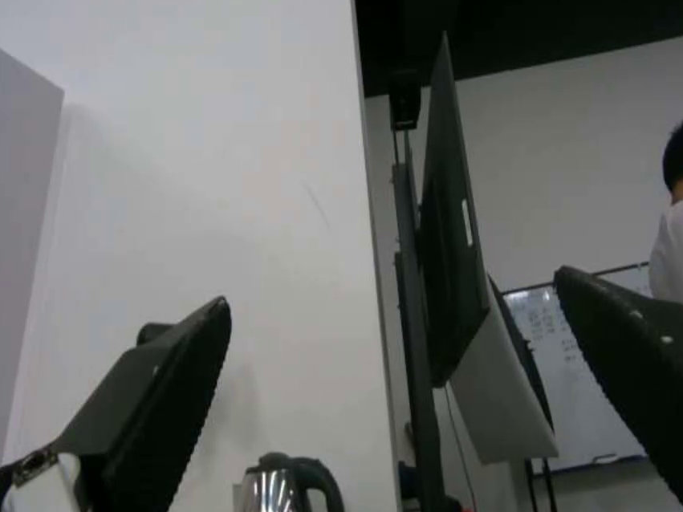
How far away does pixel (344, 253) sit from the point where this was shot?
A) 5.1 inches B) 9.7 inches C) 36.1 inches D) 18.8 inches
C)
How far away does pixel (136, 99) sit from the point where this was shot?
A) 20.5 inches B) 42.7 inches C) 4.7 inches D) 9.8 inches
B)
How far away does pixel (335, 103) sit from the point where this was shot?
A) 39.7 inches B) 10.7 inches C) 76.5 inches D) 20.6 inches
A)
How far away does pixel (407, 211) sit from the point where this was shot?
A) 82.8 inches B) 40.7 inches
B)
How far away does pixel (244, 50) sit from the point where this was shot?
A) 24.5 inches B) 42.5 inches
B)
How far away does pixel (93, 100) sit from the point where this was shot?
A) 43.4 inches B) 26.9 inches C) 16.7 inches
A)
